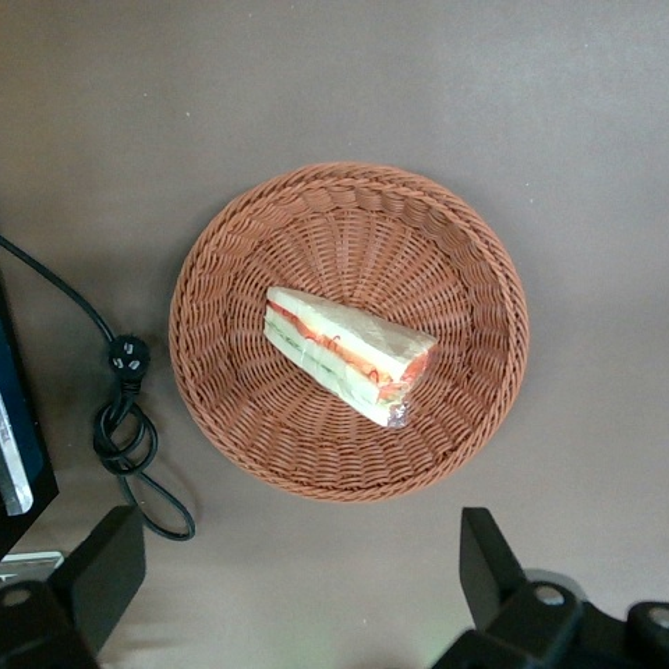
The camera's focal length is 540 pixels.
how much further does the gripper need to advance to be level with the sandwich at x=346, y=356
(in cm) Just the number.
23.5
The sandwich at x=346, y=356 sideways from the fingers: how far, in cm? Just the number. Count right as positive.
1.3
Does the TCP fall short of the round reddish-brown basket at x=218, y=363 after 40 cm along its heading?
no
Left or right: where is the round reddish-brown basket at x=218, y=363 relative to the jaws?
left
